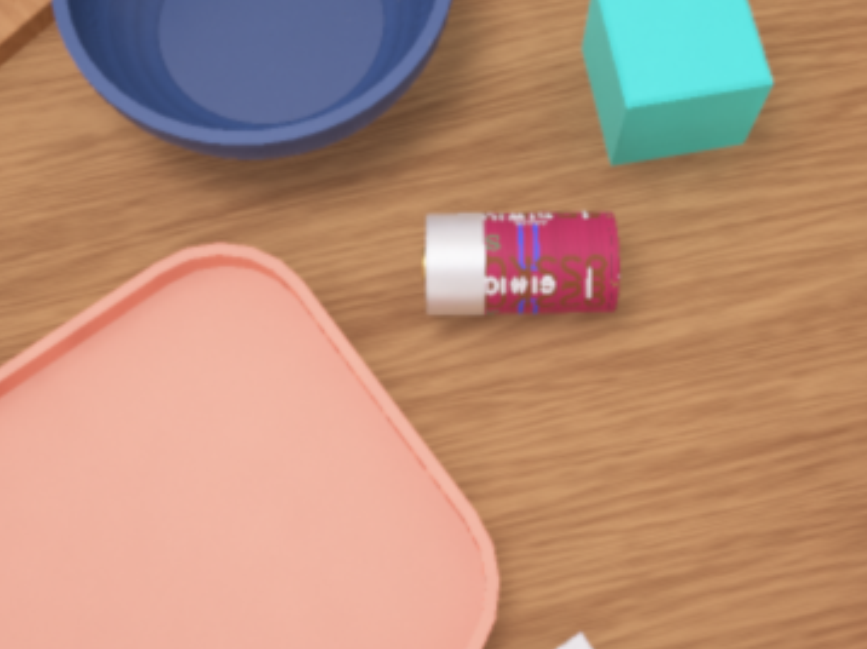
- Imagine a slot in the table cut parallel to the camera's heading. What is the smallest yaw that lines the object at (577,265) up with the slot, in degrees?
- about 86 deg
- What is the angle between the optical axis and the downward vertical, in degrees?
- about 17 deg
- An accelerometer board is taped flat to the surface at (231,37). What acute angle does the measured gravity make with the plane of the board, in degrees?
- about 90 deg
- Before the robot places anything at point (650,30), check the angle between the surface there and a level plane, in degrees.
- about 0 deg
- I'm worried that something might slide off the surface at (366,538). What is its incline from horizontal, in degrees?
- about 0 deg
